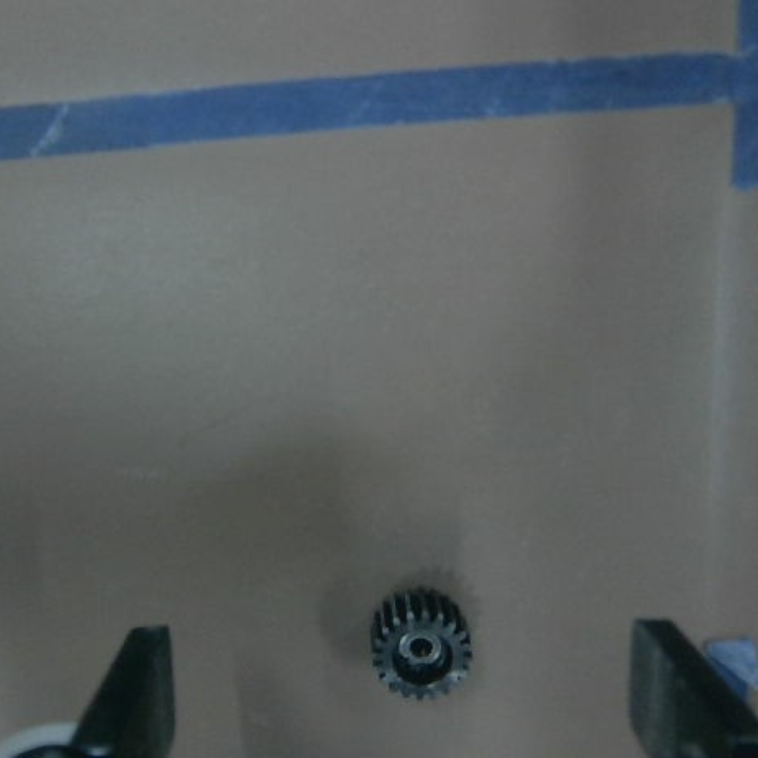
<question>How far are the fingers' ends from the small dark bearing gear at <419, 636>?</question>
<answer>About 0.9 cm.</answer>
